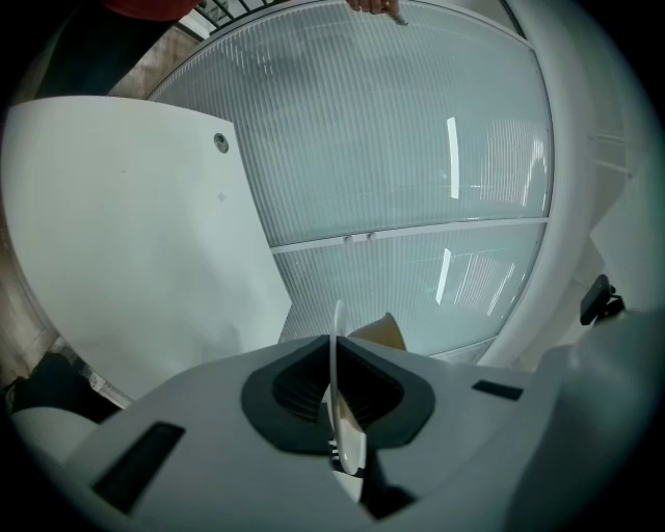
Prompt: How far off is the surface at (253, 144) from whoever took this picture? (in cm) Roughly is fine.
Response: Roughly 48 centimetres from the viewpoint.

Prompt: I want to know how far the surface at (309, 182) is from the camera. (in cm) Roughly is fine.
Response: Looks like 55 centimetres.

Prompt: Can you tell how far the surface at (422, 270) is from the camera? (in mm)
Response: I'd estimate 706 millimetres.

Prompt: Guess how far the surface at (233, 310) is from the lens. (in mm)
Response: That's 384 millimetres.

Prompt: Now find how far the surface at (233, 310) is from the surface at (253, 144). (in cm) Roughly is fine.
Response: Estimated: 60 centimetres.

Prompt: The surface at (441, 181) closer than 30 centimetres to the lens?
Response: no

